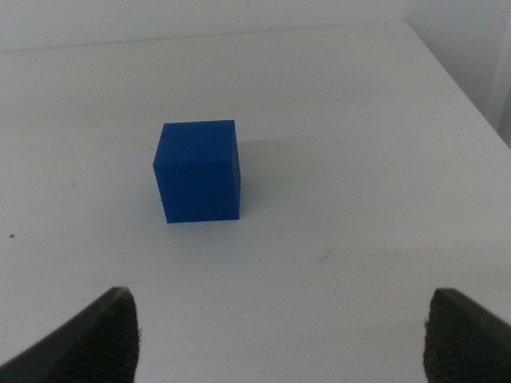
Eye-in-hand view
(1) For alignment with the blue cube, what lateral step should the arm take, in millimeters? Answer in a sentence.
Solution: The left/right displacement of the blue cube relative to the tool tip is 45 mm left.
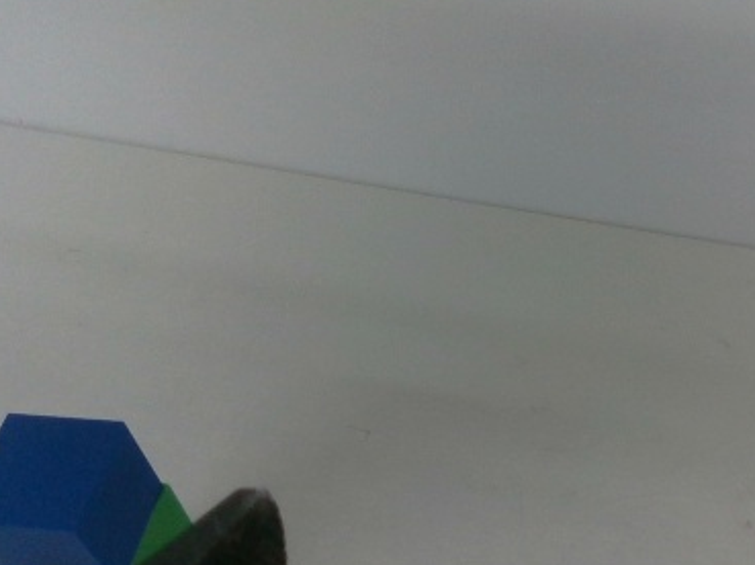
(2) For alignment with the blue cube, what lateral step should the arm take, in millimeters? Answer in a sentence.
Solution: The left/right displacement of the blue cube relative to the tool tip is 191 mm left.
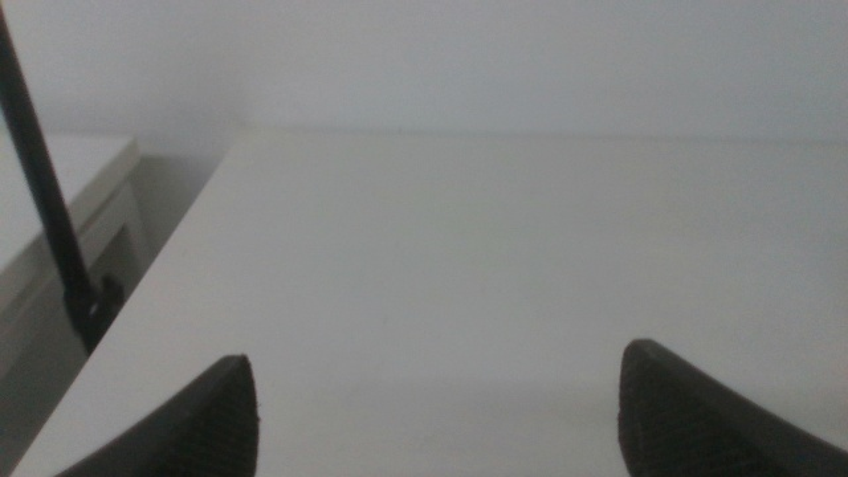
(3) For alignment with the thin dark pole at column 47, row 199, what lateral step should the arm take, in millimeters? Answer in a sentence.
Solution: The left/right displacement of the thin dark pole at column 47, row 199 relative to the tool tip is 271 mm left.
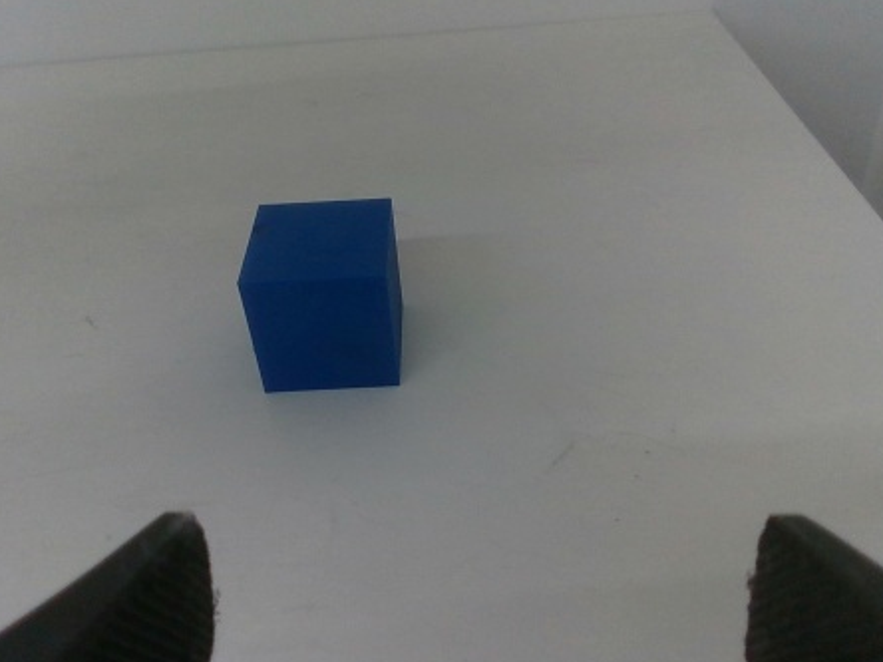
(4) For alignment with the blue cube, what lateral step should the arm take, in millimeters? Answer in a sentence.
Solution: The left/right displacement of the blue cube relative to the tool tip is 44 mm left.
